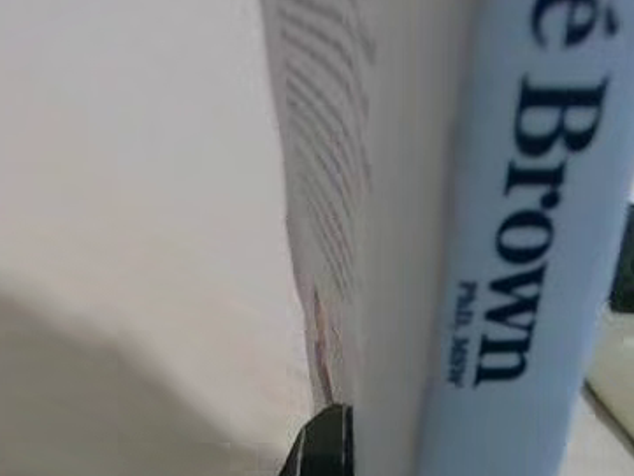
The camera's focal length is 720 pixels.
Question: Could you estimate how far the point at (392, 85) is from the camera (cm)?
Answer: approx. 5.0 cm

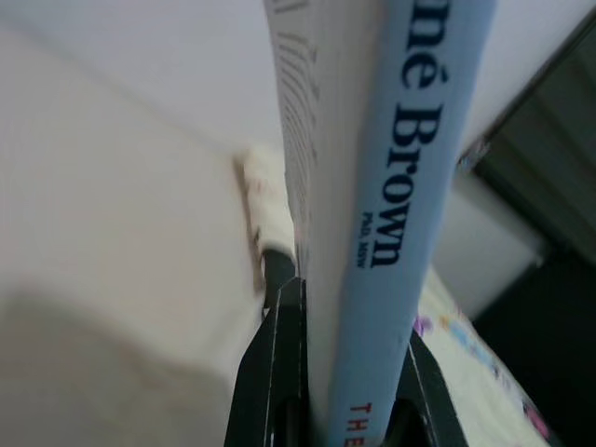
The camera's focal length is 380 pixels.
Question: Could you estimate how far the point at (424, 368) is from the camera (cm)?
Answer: approx. 7.1 cm

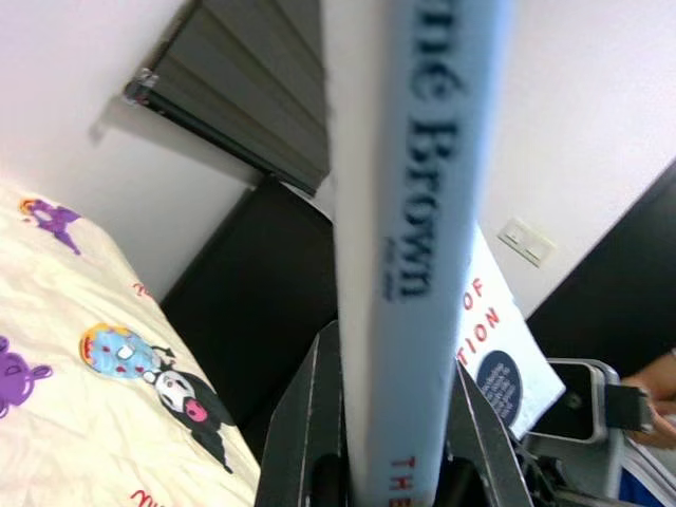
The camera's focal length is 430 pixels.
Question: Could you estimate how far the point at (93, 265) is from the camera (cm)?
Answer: approx. 84.2 cm

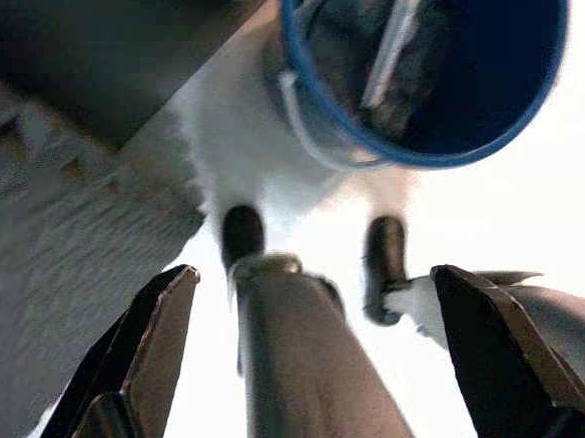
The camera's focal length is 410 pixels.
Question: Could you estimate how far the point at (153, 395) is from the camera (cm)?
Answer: approx. 7.8 cm

